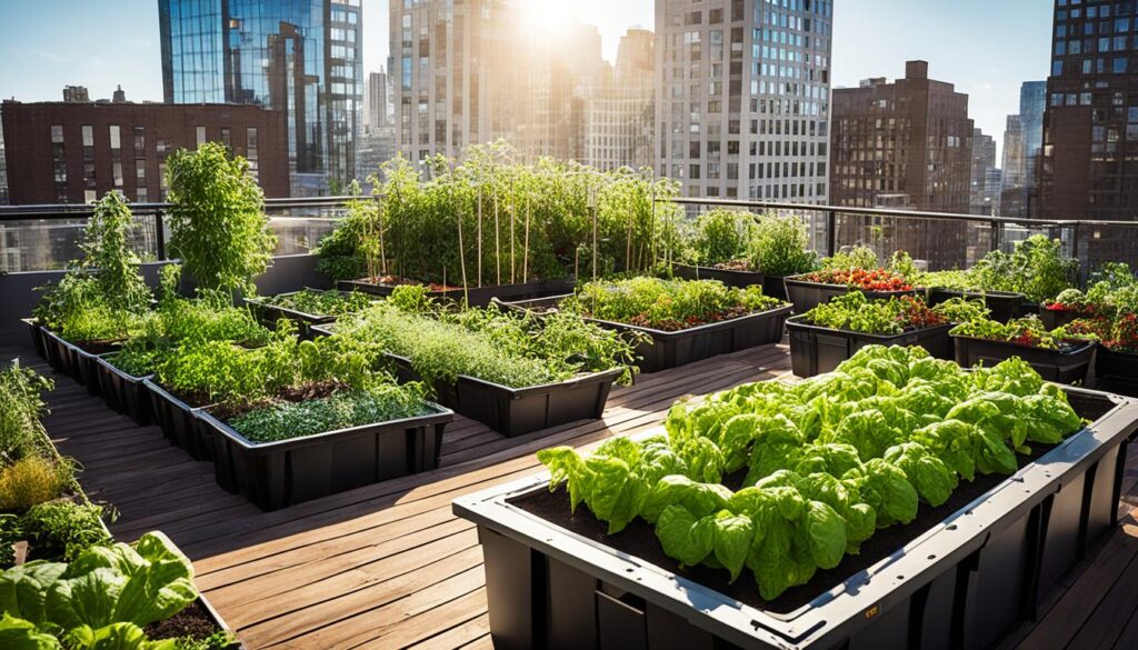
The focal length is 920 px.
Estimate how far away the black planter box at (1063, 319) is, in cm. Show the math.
Edges: (1038, 309), (1082, 316)
True span ~ 34.0 cm
Apparent span = sqrt((1082 - 1038)**2 + (316 - 309)**2) = 45 px
Distance = focal length * true span / apparent span = 920 * 34.0 / 45 = 695.1 cm
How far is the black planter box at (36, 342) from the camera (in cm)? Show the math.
Edges: (25, 318), (46, 361)
True span ~ 37.1 cm
Apparent span = sqrt((46 - 25)**2 + (361 - 318)**2) = 48 px
Distance = focal length * true span / apparent span = 920 * 37.1 / 48 = 711.1 cm
